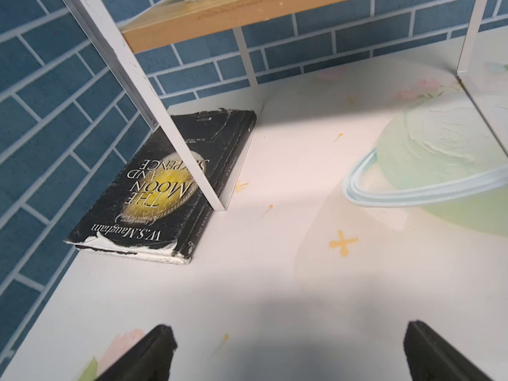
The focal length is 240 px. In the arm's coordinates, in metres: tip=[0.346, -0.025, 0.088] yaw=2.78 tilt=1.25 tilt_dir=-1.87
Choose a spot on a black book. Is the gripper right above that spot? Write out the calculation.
Black book: pixel (149, 188)
Going straight down, the gripper lands at: (316, 371)
Gap right in the image ~ -0.182 m
Gap up in the image ~ 0.170 m
Image right, in the arm's axes = (cos(yaw), sin(yaw)) = (cos(2.78), sin(2.78)) = (-0.935, 0.354)
Image up, in the arm's axes = (-sin(yaw), cos(yaw)) = (-0.354, -0.935)
Move = gap right * image right + gap up * image up = -0.182 * (-0.935, 0.354) + 0.170 * (-0.354, -0.935) = (0.110, -0.223) m
Target = tip + move = (0.346, -0.025) + (0.110, -0.223) = (0.456, -0.248) m
Distance to move = sqrt(0.110**2 + (-0.223)**2) = 0.249 m
Lined up (within 0.02 m)? 0.249 >= 0.02, so no
